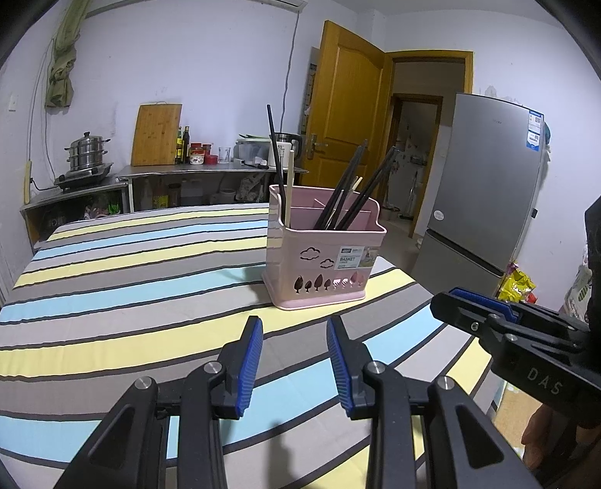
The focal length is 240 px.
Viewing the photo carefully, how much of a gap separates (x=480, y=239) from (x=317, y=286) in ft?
3.25

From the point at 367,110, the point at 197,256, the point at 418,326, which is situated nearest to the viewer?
the point at 418,326

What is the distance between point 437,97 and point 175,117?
2.97 meters

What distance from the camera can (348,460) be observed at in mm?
129

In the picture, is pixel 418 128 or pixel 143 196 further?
pixel 418 128

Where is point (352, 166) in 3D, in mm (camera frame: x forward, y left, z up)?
(304, -70, 106)

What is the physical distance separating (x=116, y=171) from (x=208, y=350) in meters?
1.67

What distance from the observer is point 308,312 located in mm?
304

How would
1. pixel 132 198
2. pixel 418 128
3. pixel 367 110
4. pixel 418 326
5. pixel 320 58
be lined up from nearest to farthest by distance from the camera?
1. pixel 418 326
2. pixel 132 198
3. pixel 320 58
4. pixel 367 110
5. pixel 418 128

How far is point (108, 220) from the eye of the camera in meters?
0.48

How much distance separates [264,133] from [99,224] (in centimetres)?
153.2

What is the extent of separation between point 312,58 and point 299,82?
0.29 meters

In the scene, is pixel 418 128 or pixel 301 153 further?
pixel 418 128

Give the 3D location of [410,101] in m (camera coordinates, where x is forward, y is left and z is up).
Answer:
(2.738, -1.600, 2.121)

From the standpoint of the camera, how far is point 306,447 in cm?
14.0

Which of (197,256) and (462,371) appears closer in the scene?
(462,371)

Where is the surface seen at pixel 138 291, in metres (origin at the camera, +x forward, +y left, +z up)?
(0.275, 0.230, -0.063)

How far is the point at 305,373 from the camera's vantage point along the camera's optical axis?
0.21 metres

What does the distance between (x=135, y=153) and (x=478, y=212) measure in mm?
2025

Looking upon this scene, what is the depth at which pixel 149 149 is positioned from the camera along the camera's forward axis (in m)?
1.27

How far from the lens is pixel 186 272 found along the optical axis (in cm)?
33.9

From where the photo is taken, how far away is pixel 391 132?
3.14 m

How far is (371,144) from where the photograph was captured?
1.89m
